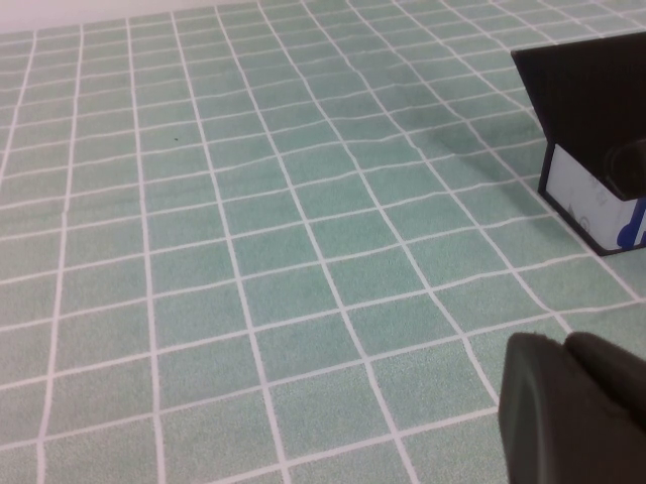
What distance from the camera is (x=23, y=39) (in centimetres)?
68.0

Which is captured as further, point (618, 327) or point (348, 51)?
point (348, 51)

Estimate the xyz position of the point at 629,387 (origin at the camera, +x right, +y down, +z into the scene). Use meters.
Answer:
(0.044, 0.020, 0.088)

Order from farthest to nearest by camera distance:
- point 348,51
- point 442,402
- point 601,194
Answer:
point 348,51 > point 601,194 > point 442,402

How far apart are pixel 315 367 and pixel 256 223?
0.12m

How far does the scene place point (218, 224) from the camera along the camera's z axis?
0.39 m

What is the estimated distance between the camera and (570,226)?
1.191 feet

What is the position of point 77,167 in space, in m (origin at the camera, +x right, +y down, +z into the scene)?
(-0.178, -0.061, 0.453)

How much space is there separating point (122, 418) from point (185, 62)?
419 mm

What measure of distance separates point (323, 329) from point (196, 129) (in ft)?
0.81

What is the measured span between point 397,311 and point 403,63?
12.75 inches

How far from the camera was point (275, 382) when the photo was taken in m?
0.29

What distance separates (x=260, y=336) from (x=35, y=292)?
13.7 centimetres

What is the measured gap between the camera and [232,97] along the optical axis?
0.53 metres

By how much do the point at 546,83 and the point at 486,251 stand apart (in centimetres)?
10.3

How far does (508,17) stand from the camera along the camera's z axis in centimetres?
64.1

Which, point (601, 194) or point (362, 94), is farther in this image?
point (362, 94)

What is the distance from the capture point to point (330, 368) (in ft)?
0.95

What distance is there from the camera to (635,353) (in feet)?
0.94

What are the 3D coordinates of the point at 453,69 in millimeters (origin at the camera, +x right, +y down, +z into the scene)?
(120, -163, 549)

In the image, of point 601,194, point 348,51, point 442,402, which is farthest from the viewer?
point 348,51

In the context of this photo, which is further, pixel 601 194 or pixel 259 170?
pixel 259 170

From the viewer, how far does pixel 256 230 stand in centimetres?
38.0
